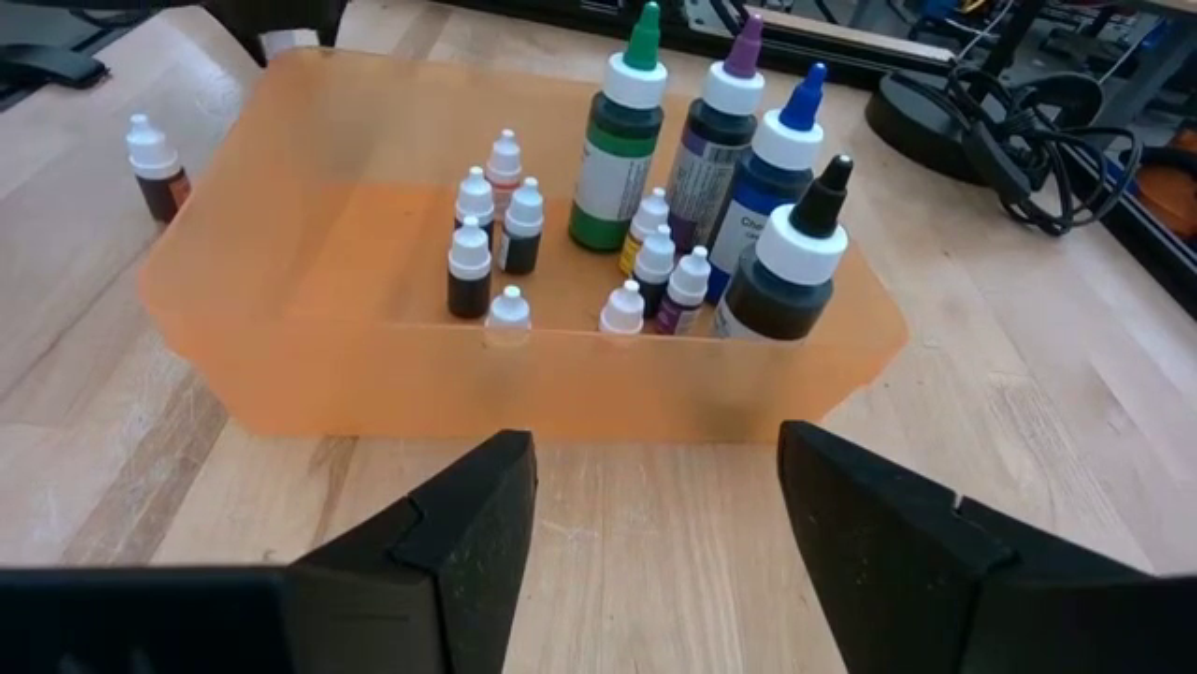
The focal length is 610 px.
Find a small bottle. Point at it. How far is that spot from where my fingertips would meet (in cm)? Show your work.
Where the fingertips would meet: pixel (659, 444), depth ≈ 10.9 cm
Small bottle: pixel (163, 184), depth ≈ 26.8 cm
Forward = object depth - fingertip depth = 26.8 - 10.9 = 15.9 cm
Right of the fingertips ≈ -20.6 cm
Down from the fingertips ≈ -8.9 cm
Straight-line distance = √(forward² + right² + down²) = √(15.9² + (-20.6)² + (-8.9)²) = 27.5 cm
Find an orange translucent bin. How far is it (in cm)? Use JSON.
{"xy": [292, 274], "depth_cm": 27.1}
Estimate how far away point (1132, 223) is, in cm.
44.3
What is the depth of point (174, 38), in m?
0.402
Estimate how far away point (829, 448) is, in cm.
9.1
